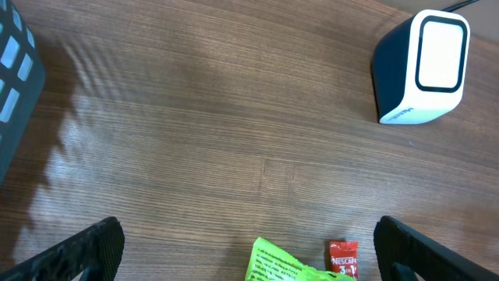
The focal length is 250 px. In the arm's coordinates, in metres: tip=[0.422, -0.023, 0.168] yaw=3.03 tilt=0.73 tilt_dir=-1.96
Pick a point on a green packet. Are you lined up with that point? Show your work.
Green packet: at (274, 265)
Going straight down, the gripper lands at: (207, 213)
Offset right in the image ≈ 0.065 m
Offset up in the image ≈ -0.049 m
Image right, in the arm's axes = (cos(yaw), sin(yaw)) = (cos(3.03), sin(3.03)) = (-0.994, 0.111)
Image up, in the arm's axes = (-sin(yaw), cos(yaw)) = (-0.111, -0.994)
Move = offset right * image right + offset up * image up = 0.065 * (-0.994, 0.111) + (-0.049) * (-0.111, -0.994) = (-0.059, 0.056) m
Target = tip + move = (0.422, -0.023) + (-0.059, 0.056) = (0.363, 0.033) m
Distance to move = sqrt((-0.059)^2 + 0.056^2) = 0.081 m
Lined up (within 0.02 m)? 0.081 >= 0.02, so no
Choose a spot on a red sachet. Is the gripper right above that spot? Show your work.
Red sachet: at (341, 249)
Going straight down, the gripper lands at: (207, 213)
Offset right in the image ≈ 0.154 m
Offset up in the image ≈ -0.040 m
Image right, in the arm's axes = (cos(yaw), sin(yaw)) = (cos(3.03), sin(3.03)) = (-0.994, 0.111)
Image up, in the arm's axes = (-sin(yaw), cos(yaw)) = (-0.111, -0.994)
Move = offset right * image right + offset up * image up = 0.154 * (-0.994, 0.111) + (-0.040) * (-0.111, -0.994) = (-0.149, 0.057) m
Target = tip + move = (0.422, -0.023) + (-0.149, 0.057) = (0.273, 0.034) m
Distance to move = sqrt((-0.149)^2 + 0.057^2) = 0.160 m
Lined up (within 0.02 m)? 0.160 >= 0.02, so no
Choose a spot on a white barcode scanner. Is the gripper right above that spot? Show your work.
White barcode scanner: at (419, 58)
Going straight down, the gripper lands at: (207, 213)
Offset right in the image ≈ 0.227 m
Offset up in the image ≈ 0.175 m
Image right, in the arm's axes = (cos(yaw), sin(yaw)) = (cos(3.03), sin(3.03)) = (-0.994, 0.111)
Image up, in the arm's axes = (-sin(yaw), cos(yaw)) = (-0.111, -0.994)
Move = offset right * image right + offset up * image up = 0.227 * (-0.994, 0.111) + 0.175 * (-0.111, -0.994) = (-0.245, -0.149) m
Target = tip + move = (0.422, -0.023) + (-0.245, -0.149) = (0.177, -0.172) m
Distance to move = sqrt((-0.245)^2 + (-0.149)^2) = 0.287 m
Lined up (within 0.02 m)? 0.287 >= 0.02, so no
